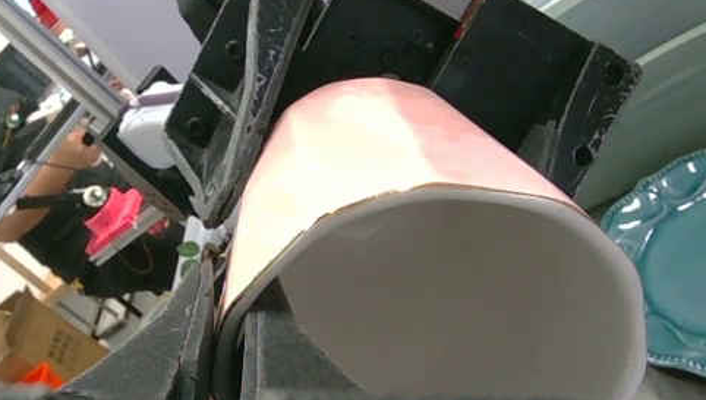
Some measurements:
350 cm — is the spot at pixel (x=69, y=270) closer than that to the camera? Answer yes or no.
yes
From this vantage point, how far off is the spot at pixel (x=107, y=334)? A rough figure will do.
307 cm
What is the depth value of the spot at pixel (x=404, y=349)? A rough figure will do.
17 cm
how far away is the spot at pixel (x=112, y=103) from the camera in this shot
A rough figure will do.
73 cm
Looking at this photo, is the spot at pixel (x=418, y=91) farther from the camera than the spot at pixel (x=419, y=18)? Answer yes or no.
no
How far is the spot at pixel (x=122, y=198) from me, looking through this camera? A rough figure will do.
144 cm
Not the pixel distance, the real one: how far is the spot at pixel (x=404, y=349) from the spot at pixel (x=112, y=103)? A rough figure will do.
66 cm
